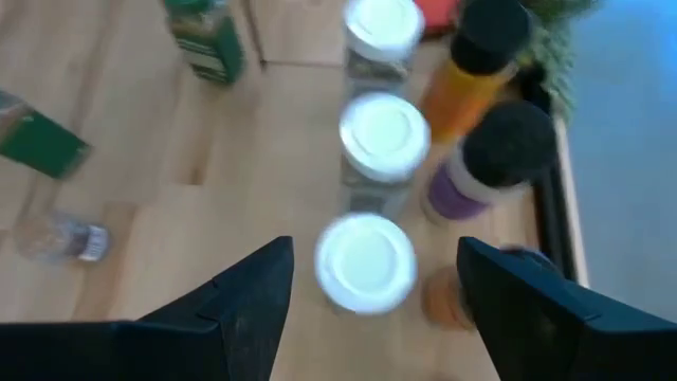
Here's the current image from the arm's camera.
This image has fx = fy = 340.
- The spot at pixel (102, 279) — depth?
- About 0.293m.
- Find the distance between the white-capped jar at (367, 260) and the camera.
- About 0.137m.
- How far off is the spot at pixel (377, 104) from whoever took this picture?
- About 0.183m.
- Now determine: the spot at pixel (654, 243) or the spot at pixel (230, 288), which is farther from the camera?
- The spot at pixel (654, 243).
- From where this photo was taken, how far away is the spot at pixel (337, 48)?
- About 0.381m.
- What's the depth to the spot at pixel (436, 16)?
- About 0.379m.
